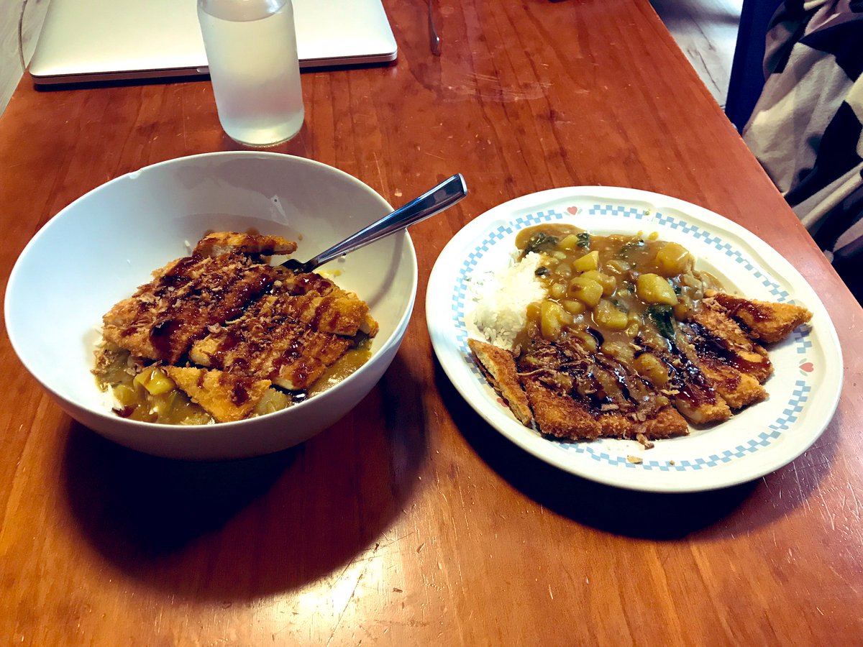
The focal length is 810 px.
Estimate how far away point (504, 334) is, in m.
0.507
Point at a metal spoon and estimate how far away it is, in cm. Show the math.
Position in the image: (391, 221)
Endpoints: (294, 270), (465, 185)
Apparent span = √((465 - 294)² + (270 - 185)²) = 191 px
True span ≈ 11.1 cm
Depth = focal length · true span / apparent span = 810 · 11.1 / 191 = 47.1 cm
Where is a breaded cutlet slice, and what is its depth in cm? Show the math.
Position in the image: (184, 303)
Endpoints: (106, 340), (268, 266)
Apparent span = √((268 - 106)² + (340 - 266)²) = 178 px
True span ≈ 10.4 cm
Depth = focal length · true span / apparent span = 810 · 10.4 / 178 = 47.3 cm
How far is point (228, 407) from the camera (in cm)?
42.0
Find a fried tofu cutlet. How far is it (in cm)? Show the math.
Position in the image: (288, 333)
Endpoints: (193, 361), (367, 307)
Apparent span = √((367 - 193)² + (361 - 307)²) = 182 px
True span ≈ 10.3 cm
Depth = focal length · true span / apparent span = 810 · 10.3 / 182 = 45.8 cm
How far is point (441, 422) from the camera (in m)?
0.472
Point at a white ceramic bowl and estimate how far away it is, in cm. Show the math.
Position in the image: (160, 234)
Endpoints: (8, 314), (413, 245)
Apparent span = √((413 - 8)² + (314 - 245)²) = 411 px
True span ≈ 24.3 cm
Depth = focal length · true span / apparent span = 810 · 24.3 / 411 = 47.9 cm
